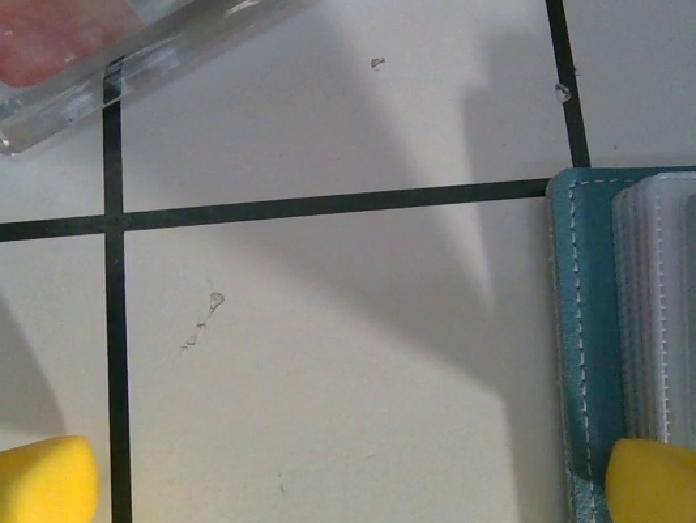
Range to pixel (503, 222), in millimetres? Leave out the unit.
109
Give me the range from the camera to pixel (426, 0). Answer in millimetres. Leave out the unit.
117
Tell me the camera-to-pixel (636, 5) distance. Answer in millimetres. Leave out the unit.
118
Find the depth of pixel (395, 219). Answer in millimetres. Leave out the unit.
108
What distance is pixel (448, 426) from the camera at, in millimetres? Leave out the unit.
101
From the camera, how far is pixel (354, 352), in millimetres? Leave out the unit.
103
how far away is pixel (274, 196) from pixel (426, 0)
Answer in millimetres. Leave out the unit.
57
